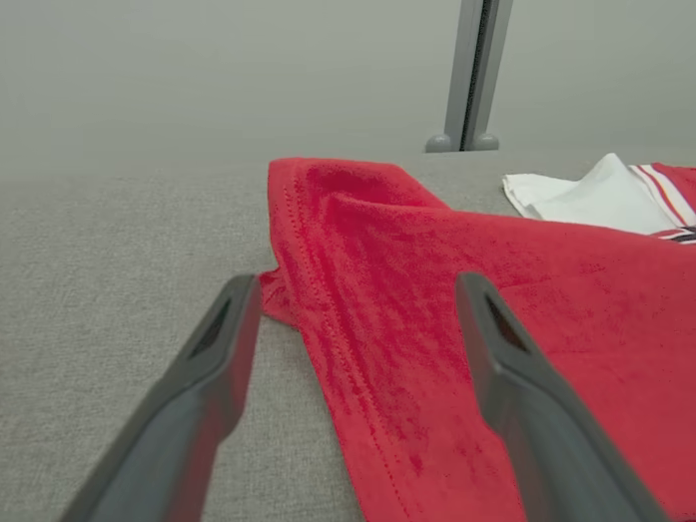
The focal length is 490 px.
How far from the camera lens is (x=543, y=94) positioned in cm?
70.5

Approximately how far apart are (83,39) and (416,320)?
0.617 meters

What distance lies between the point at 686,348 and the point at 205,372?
0.181 m

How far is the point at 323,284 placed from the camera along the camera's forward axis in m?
0.200

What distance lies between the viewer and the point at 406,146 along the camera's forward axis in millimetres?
731

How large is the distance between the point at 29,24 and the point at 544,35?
0.653 metres

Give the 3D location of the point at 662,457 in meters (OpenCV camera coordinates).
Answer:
(0.107, 0.067, 0.160)

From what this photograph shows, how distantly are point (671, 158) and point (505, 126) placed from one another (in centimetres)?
34.7

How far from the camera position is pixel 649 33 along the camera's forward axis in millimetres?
660

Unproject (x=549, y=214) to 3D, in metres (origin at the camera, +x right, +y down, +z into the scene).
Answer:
(0.123, -0.028, 0.292)

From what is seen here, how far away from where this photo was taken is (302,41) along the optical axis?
629mm

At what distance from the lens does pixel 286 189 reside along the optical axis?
8.18 inches

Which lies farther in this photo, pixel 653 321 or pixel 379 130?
pixel 379 130

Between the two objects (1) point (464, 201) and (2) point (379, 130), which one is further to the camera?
(2) point (379, 130)

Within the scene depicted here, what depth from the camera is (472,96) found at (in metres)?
0.712

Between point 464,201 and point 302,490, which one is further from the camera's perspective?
point 464,201

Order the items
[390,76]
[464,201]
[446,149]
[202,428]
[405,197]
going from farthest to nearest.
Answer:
[446,149] > [390,76] > [464,201] > [405,197] > [202,428]

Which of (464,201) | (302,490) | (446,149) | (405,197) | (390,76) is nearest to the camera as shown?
(302,490)

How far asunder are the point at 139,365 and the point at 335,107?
0.545 meters

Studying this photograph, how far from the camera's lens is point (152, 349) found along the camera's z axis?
22.1 centimetres

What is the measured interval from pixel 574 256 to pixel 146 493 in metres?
0.169

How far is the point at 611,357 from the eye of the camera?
17.6 centimetres

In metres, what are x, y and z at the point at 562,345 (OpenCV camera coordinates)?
(0.079, 0.031, 0.177)
